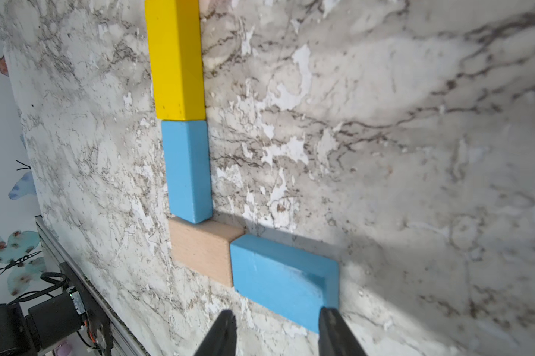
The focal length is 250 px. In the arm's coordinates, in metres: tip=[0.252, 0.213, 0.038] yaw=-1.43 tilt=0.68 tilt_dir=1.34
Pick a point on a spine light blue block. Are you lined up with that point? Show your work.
Spine light blue block: pixel (283, 276)
Spot straight below the gripper: (302, 295)
Error right in the picture ≈ -0.009 m
Error up in the picture ≈ 0.004 m
Picture right, in the arm's axes = (cos(yaw), sin(yaw)) = (cos(-1.43), sin(-1.43)) = (0.140, -0.990)
Picture up, in the arm's axes = (-sin(yaw), cos(yaw)) = (0.990, 0.140)
Move = error right × picture right + error up × picture up = -0.009 × (0.140, -0.990) + 0.004 × (0.990, 0.140) = (0.003, 0.009) m
Target = tip + move = (0.252, 0.213) + (0.003, 0.009) = (0.255, 0.222) m
Length of the move = √(0.003² + 0.009²) = 0.009 m
Lined up (within 0.02 m)? 0.009 < 0.02, so yes
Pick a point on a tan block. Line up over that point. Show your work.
Tan block: pixel (201, 241)
Spot straight below the gripper: (302, 295)
Error right in the picture ≈ -0.070 m
Error up in the picture ≈ 0.003 m
Picture right, in the arm's axes = (cos(yaw), sin(yaw)) = (cos(-1.43), sin(-1.43)) = (0.140, -0.990)
Picture up, in the arm's axes = (-sin(yaw), cos(yaw)) = (0.990, 0.140)
Move = error right × picture right + error up × picture up = -0.070 × (0.140, -0.990) + 0.003 × (0.990, 0.140) = (-0.007, 0.070) m
Target = tip + move = (0.252, 0.213) + (-0.007, 0.070) = (0.245, 0.283) m
Length of the move = √((-0.007)² + 0.070²) = 0.070 m
Lined up to begin with (within 0.02 m)? 0.070 ≥ 0.02, so no
